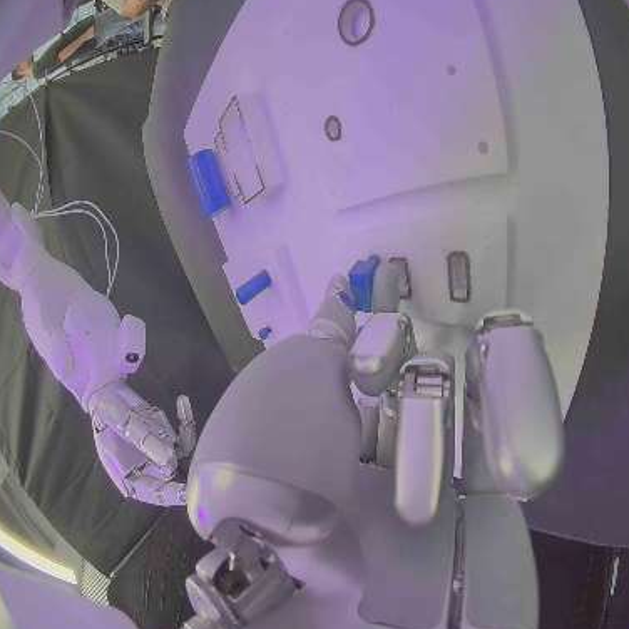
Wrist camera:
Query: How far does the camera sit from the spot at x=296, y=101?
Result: 5.2 inches
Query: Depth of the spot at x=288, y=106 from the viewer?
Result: 5.5 inches
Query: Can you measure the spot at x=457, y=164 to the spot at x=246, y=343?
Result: 17.9 inches
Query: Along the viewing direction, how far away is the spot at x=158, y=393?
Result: 39.8 inches
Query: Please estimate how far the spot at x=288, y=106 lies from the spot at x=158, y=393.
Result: 50.0 inches
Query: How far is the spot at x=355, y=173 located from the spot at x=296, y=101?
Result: 2.5 inches
